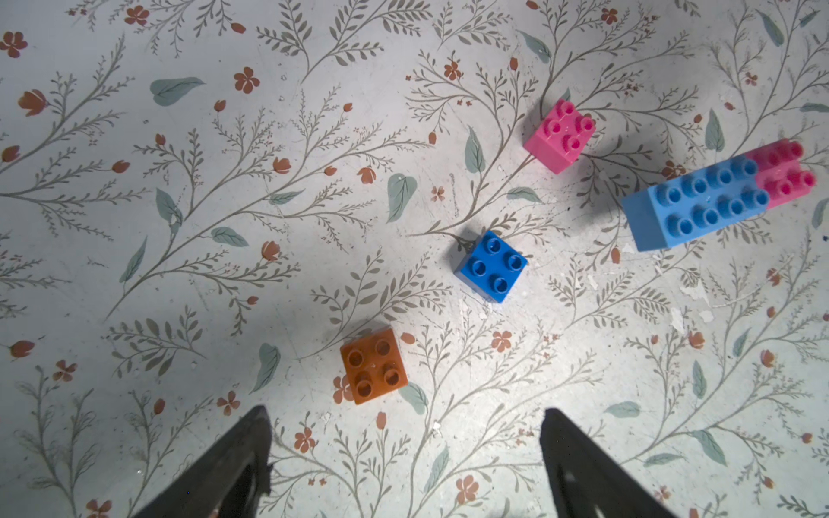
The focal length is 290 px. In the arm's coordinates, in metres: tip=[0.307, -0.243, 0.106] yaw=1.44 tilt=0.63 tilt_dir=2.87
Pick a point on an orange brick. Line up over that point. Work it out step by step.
Orange brick: at (372, 360)
Going straight down, the gripper lands at: (402, 375)
Offset right in the image ≈ -0.017 m
Offset up in the image ≈ 0.007 m
Image right, in the arm's axes = (cos(yaw), sin(yaw)) = (cos(1.44), sin(1.44)) = (0.130, 0.991)
Image up, in the arm's axes = (-sin(yaw), cos(yaw)) = (-0.991, 0.130)
Move = offset right × image right + offset up × image up = -0.017 × (0.130, 0.991) + 0.007 × (-0.991, 0.130) = (-0.009, -0.016) m
Target = tip + move = (0.307, -0.243) + (-0.009, -0.016) = (0.298, -0.259) m
Length of the move = √((-0.009)² + (-0.016)²) = 0.018 m
Already lined up (within 0.02 m)? 0.018 < 0.02, so yes
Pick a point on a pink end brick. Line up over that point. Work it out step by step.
Pink end brick: at (557, 143)
Going straight down, the gripper lands at: (402, 375)
Offset right in the image ≈ 0.101 m
Offset up in the image ≈ 0.135 m
Image right, in the arm's axes = (cos(yaw), sin(yaw)) = (cos(1.44), sin(1.44)) = (0.130, 0.991)
Image up, in the arm's axes = (-sin(yaw), cos(yaw)) = (-0.991, 0.130)
Move = offset right × image right + offset up × image up = 0.101 × (0.130, 0.991) + 0.135 × (-0.991, 0.130) = (-0.121, 0.118) m
Target = tip + move = (0.307, -0.243) + (-0.121, 0.118) = (0.186, -0.125) m
Length of the move = √((-0.121)² + 0.118²) = 0.169 m
Already lined up (within 0.02 m)? 0.169 ≥ 0.02, so no
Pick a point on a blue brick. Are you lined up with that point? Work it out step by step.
Blue brick: at (700, 202)
Going straight down, the gripper lands at: (402, 375)
Offset right in the image ≈ 0.154 m
Offset up in the image ≈ 0.087 m
Image right, in the arm's axes = (cos(yaw), sin(yaw)) = (cos(1.44), sin(1.44)) = (0.130, 0.991)
Image up, in the arm's axes = (-sin(yaw), cos(yaw)) = (-0.991, 0.130)
Move = offset right × image right + offset up × image up = 0.154 × (0.130, 0.991) + 0.087 × (-0.991, 0.130) = (-0.066, 0.164) m
Target = tip + move = (0.307, -0.243) + (-0.066, 0.164) = (0.241, -0.079) m
Length of the move = √((-0.066)² + 0.164²) = 0.177 m
Lined up (within 0.02 m)? 0.177 ≥ 0.02, so no
